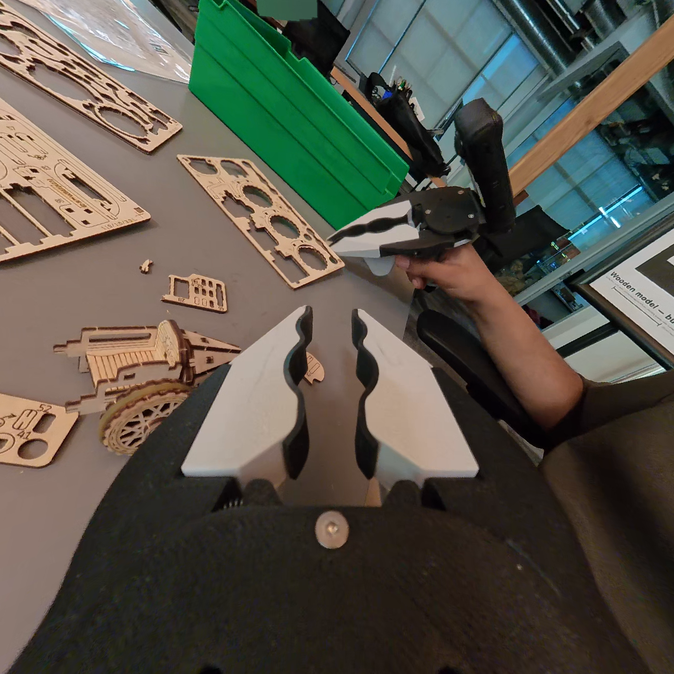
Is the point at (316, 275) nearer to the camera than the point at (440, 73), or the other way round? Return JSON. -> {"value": "point at (316, 275)"}
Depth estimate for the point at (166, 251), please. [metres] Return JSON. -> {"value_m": 0.191}
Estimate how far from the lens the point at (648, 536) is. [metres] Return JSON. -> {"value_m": 0.174}
